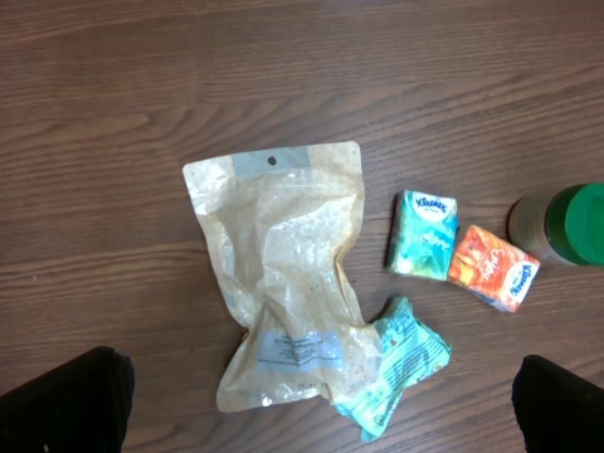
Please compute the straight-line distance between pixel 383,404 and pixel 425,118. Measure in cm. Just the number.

26.9

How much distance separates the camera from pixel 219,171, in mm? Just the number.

362

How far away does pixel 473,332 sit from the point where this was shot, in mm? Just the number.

384

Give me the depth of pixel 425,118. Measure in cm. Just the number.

39.1

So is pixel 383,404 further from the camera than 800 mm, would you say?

No

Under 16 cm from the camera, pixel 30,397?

Yes

